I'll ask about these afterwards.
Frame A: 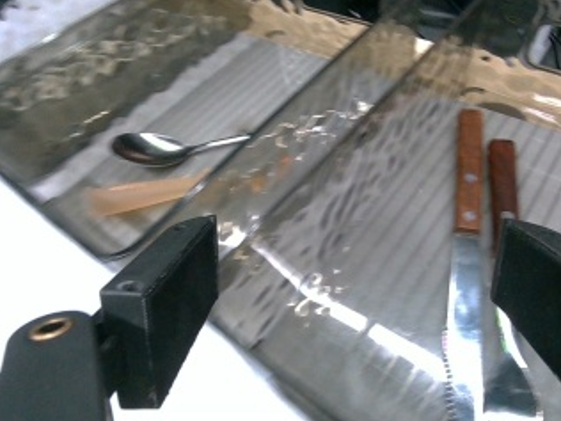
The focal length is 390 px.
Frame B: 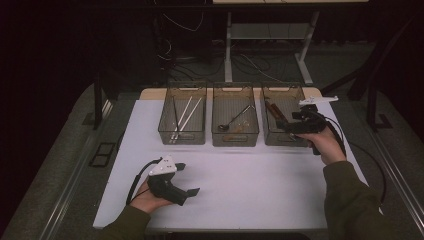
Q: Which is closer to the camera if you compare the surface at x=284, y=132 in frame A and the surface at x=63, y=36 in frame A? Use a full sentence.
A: When the surface at x=284, y=132 in frame A and the surface at x=63, y=36 in frame A are compared by distance to the camera, the closer is the surface at x=284, y=132 in frame A.
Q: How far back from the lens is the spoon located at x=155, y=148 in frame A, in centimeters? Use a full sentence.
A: The spoon located at x=155, y=148 in frame A lies at roughly 26.9cm from the camera.
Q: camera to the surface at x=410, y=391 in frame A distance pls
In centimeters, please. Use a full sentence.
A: Measured from the camera, the surface at x=410, y=391 in frame A is 17.0cm away.
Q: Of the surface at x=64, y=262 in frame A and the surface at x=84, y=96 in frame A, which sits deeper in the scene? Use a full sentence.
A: Seen from the camera, of the surface at x=64, y=262 in frame A and the surface at x=84, y=96 in frame A the further one is the surface at x=84, y=96 in frame A.
